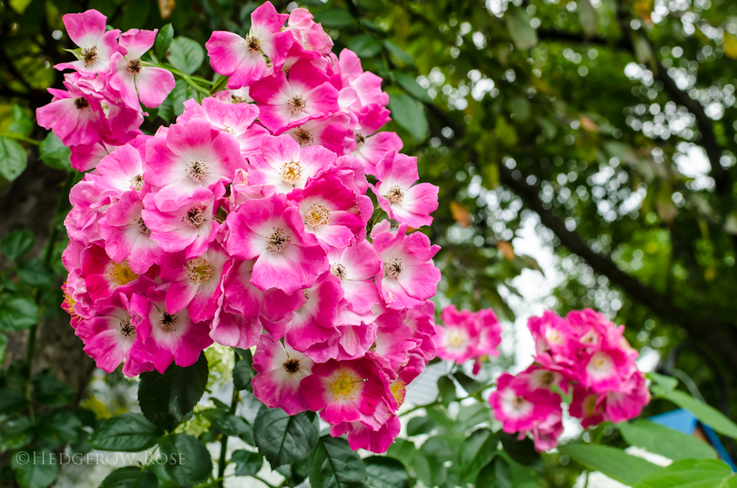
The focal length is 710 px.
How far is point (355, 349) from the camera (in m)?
0.36
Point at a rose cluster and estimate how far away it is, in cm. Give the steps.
Location: (574, 375)
Endpoints: (497, 418), (631, 347)
Apparent size = sqrt((631 - 497)^2 + (418 - 347)^2) = 152 px
Physical size ≈ 11.8 cm
Depth = focal length * physical size / apparent size = 710 * 11.8 / 152 = 55.1 cm
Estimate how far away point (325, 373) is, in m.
0.38
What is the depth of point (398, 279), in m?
0.39
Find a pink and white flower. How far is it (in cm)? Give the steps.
Location: (275, 245)
Endpoints: (238, 206), (313, 283)
Apparent size = sqrt((313 - 238)^2 + (283 - 206)^2) = 107 px
Physical size ≈ 5.3 cm
Depth = focal length * physical size / apparent size = 710 * 5.3 / 107 = 35.2 cm
